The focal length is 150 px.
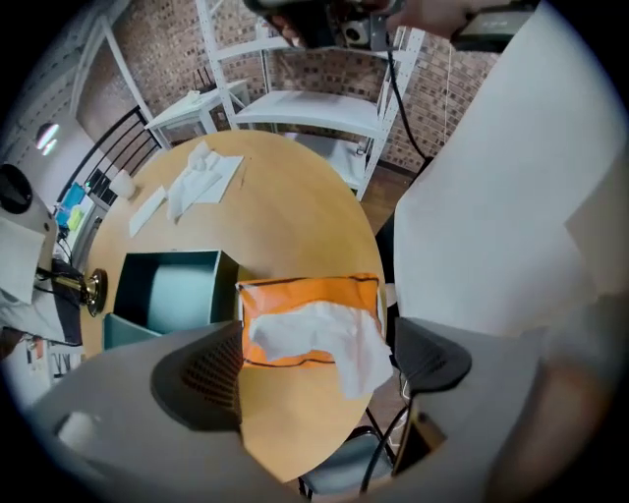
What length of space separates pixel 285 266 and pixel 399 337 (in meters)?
0.169

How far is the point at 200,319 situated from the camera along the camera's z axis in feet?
0.580

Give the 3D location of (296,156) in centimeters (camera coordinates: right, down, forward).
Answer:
(-4.5, -20.9, 30.1)

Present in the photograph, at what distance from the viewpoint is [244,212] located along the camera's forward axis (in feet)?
0.801

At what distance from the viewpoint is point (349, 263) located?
0.695ft

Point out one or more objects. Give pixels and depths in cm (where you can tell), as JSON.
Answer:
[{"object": "round wooden table", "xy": [284, 215], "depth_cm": 24.3}, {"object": "white tissue", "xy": [320, 338]}, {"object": "orange tissue box", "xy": [308, 295]}]

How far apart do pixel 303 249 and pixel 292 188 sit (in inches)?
4.95

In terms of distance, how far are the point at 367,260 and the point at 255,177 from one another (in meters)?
0.269

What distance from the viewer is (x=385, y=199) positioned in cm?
125.5

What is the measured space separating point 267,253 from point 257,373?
172mm

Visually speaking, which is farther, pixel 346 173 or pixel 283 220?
pixel 346 173

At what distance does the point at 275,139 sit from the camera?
0.330m

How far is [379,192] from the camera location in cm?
128.5

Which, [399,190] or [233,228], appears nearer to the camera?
[233,228]

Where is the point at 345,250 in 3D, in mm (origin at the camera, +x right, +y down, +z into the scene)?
(43, 1, 220)

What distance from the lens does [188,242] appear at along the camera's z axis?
22.1cm

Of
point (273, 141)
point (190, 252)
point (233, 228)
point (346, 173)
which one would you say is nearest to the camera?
point (190, 252)

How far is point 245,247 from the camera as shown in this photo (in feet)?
0.725
